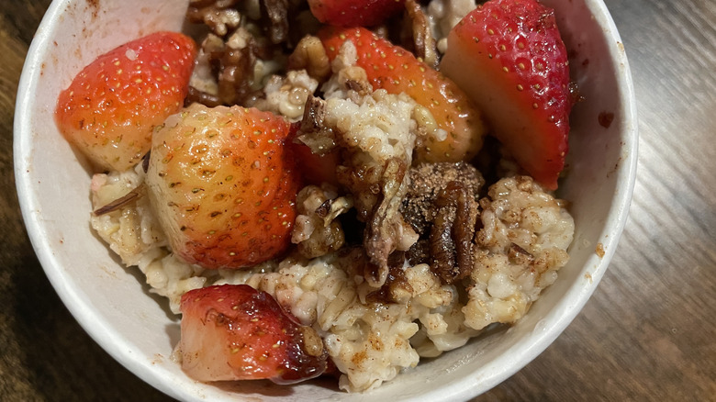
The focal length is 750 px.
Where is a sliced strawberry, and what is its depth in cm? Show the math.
Location: (419, 88)
Edge pixels: (328, 27), (478, 149)
Span in pixels = √((478 − 328)² + (149 − 27)²) = 193 px
True span ≈ 3.7 cm
Distance = focal length × true span ÷ span in pixels = 750 × 3.7 ÷ 193 = 14.4 cm
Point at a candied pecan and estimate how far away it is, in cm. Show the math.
Location: (453, 233)
Edge pixels: (450, 283), (456, 182)
Span in pixels = √((456 − 450)² + (283 − 182)²) = 101 px
True span ≈ 1.8 cm
Distance = focal length × true span ÷ span in pixels = 750 × 1.8 ÷ 101 = 13.4 cm
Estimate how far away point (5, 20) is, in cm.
17.0
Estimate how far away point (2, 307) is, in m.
0.162
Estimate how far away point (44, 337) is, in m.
0.162
